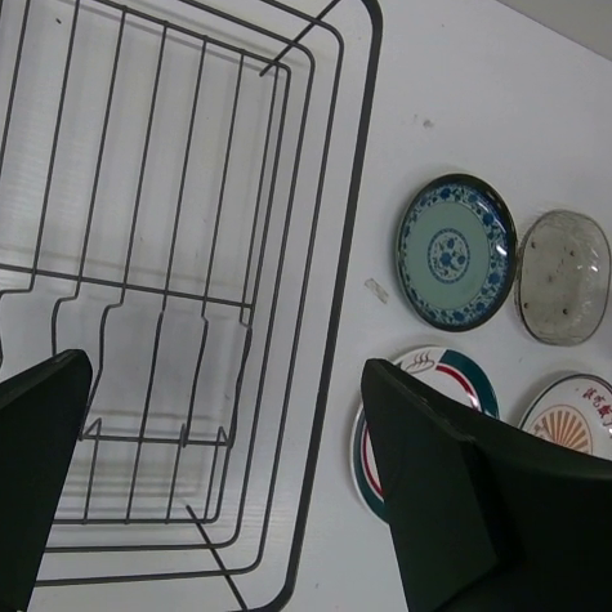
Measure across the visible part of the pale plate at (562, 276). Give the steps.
True size ≈ 15.1 cm
Edge pixels: (559, 346), (568, 211)
Size in pixels = √((568 - 559)² + (346 - 211)²) = 135 px
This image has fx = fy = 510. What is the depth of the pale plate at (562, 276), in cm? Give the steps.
Depth = focal length × true size / size in pixels = 510 × 15.1 / 135 = 57.0 cm
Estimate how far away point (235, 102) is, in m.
0.403
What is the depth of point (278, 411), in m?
0.435
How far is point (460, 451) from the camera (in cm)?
8.3
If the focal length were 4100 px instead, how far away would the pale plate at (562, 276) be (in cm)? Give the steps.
Depth = focal length × true size / size in pixels = 4100 × 15.1 / 135 = 458.6 cm
